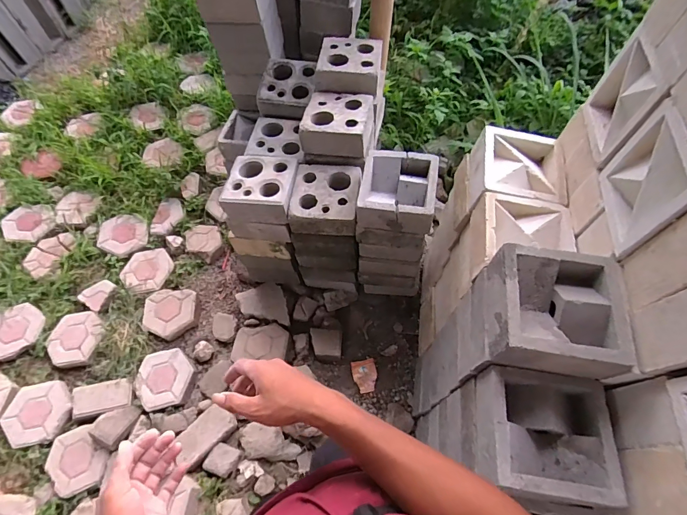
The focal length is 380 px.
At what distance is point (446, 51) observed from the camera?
175.3cm

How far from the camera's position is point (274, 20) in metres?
1.326

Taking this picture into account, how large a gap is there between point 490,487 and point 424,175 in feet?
2.641

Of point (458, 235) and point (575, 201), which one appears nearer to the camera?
point (575, 201)

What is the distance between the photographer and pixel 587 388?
66.6cm

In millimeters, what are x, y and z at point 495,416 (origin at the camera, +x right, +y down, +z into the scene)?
(270, 281, 669)

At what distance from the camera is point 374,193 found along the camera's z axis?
1057 mm

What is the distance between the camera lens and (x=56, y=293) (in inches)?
60.22

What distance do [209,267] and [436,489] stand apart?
139.1 cm

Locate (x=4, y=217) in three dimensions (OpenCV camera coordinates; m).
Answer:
(-1.489, -0.178, 1.655)

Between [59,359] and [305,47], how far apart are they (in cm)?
151.9

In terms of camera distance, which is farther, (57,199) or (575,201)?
(57,199)

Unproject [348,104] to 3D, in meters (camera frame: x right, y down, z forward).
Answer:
(0.015, -0.475, 1.170)

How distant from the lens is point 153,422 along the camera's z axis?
1.283 m

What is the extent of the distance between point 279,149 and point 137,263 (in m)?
0.827

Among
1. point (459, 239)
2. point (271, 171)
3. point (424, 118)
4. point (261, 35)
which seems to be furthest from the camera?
point (424, 118)

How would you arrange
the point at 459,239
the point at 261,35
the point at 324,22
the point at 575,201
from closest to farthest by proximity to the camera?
1. the point at 575,201
2. the point at 459,239
3. the point at 261,35
4. the point at 324,22

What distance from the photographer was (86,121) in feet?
6.218

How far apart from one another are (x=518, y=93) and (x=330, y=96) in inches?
34.35

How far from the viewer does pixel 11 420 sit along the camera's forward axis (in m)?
1.305

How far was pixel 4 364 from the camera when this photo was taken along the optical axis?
4.603 feet

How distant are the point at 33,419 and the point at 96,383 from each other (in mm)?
216

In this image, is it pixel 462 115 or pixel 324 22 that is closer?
pixel 324 22
